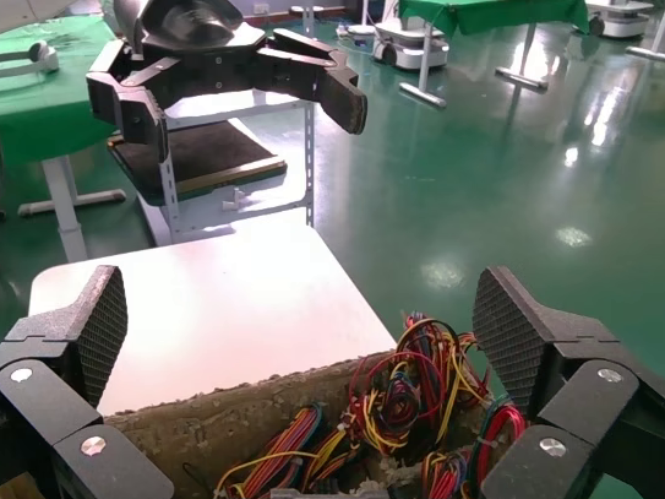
What's the distance from my viewpoint to the spot at (x=299, y=199)? (in meters) No need to be exact. Digits only. 1.8
What's the distance from my viewpoint to the spot at (x=263, y=163)? (in meters) No need to be exact. Digits only. 1.8
What's the distance from my viewpoint to the spot at (x=523, y=97)? (in meters) No need to be exact. Digits only. 3.7
What's the distance from my viewpoint to the spot at (x=627, y=68)? (in meters) No need to be exact. Digits only. 4.2
